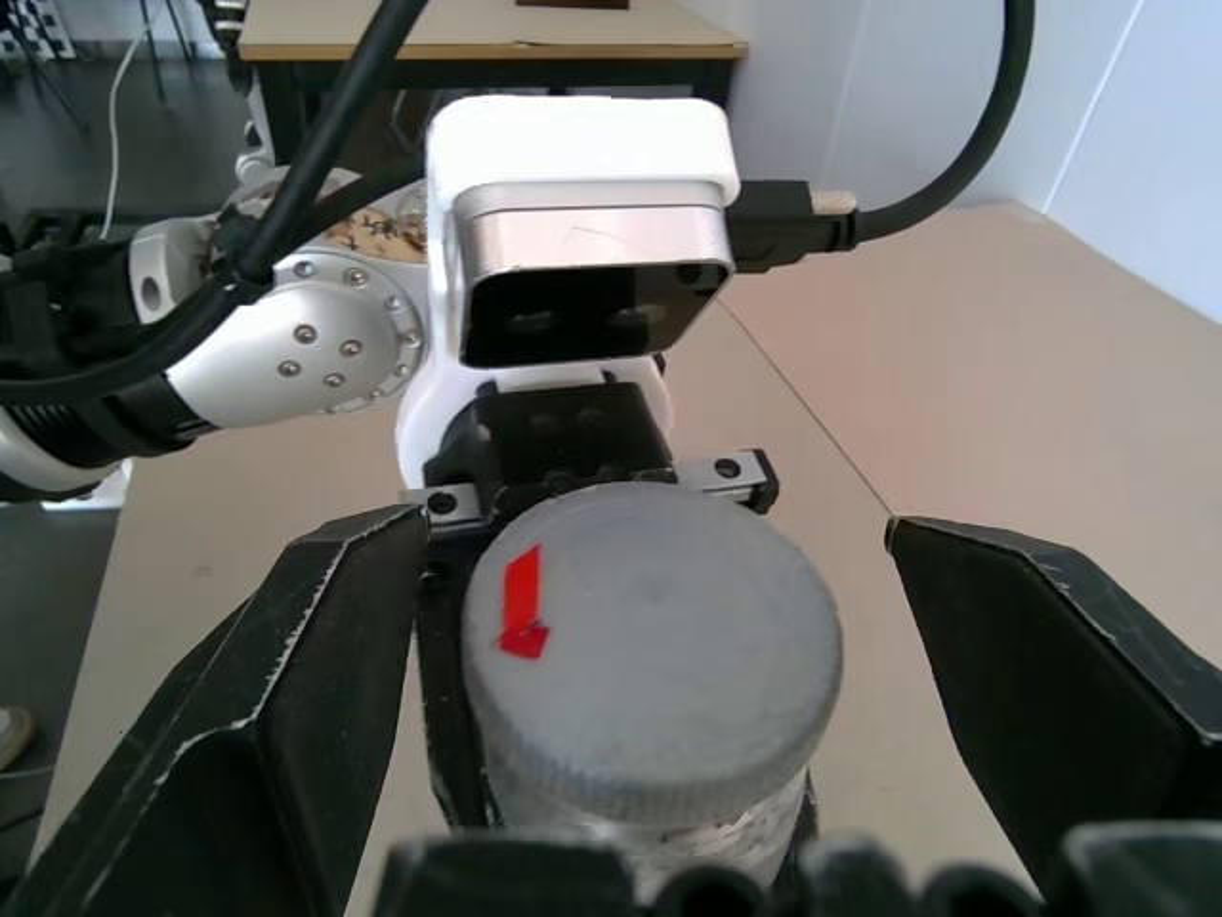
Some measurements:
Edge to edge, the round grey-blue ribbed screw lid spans 4.6 cm.
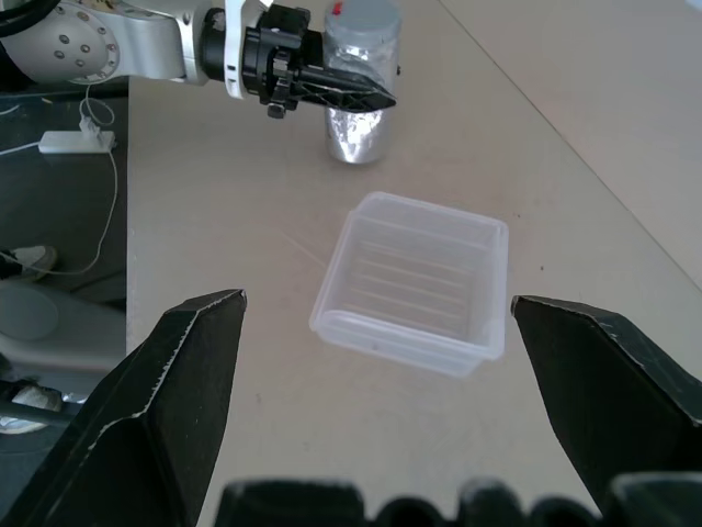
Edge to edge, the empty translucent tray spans 10.9 cm.
